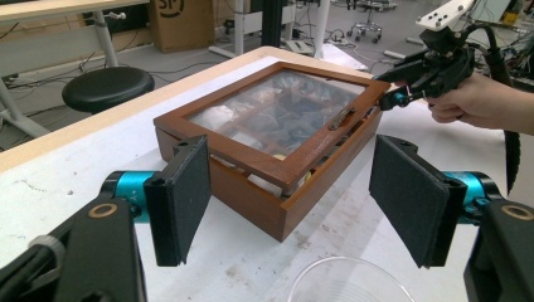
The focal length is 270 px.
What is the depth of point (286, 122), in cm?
34.8
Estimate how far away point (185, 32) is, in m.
2.423
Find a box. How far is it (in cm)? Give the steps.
Position in the image: (183, 27)
Opposite edges: (150, 26), (213, 26)
Size in pixels = 213 - 150 = 63 px
Physical size ≈ 54.7 cm
Distance from the camera = focal length · physical size / size in pixels = 270 · 54.7 / 63 = 234.4 cm
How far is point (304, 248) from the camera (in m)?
0.266
